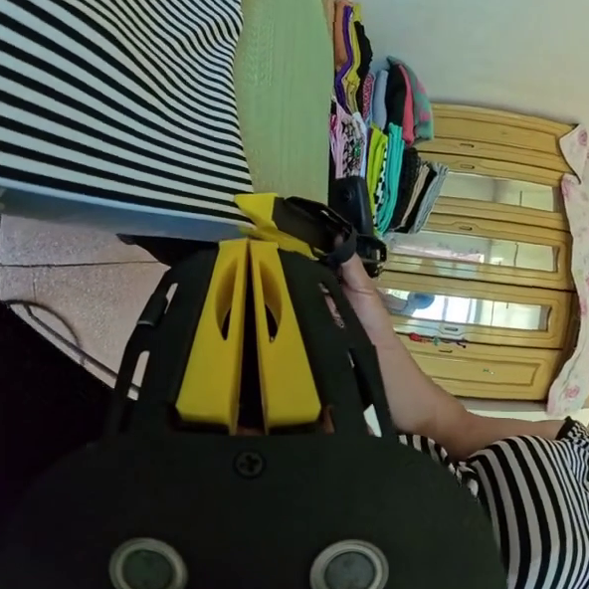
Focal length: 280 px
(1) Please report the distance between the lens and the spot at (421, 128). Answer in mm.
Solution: 1618
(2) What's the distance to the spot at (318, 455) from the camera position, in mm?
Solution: 55
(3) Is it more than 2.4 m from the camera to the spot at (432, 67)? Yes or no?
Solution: No
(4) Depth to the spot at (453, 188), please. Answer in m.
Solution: 2.046
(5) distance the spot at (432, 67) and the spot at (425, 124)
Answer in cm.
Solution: 46.8
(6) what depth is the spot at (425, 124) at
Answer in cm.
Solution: 159.6
